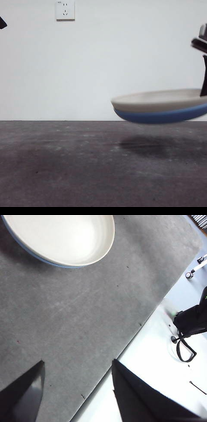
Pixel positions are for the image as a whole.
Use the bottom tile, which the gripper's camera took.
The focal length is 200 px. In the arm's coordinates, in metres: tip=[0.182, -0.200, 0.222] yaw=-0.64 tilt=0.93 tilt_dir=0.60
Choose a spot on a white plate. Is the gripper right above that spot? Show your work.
White plate: pixel (67, 234)
Going straight down, the gripper lands at: (24, 401)
Error right in the image ≈ 0.036 m
Error up in the image ≈ 0.308 m
Image right, in the arm's axes = (cos(yaw), sin(yaw)) = (cos(-0.64), sin(-0.64)) = (0.802, -0.597)
Image up, in the arm's axes = (-sin(yaw), cos(yaw)) = (0.597, 0.802)
Move = error right · image right + error up · image up = 0.036 · (0.802, -0.597) + 0.308 · (0.597, 0.802) = (0.213, 0.226) m
New position = tip + move = (0.182, -0.200) + (0.213, 0.226) = (0.395, 0.026) m
Length of the move = √(0.213² + 0.226²) = 0.311 m
Lined up (within 0.02 m)? 0.311 ≥ 0.02, so no
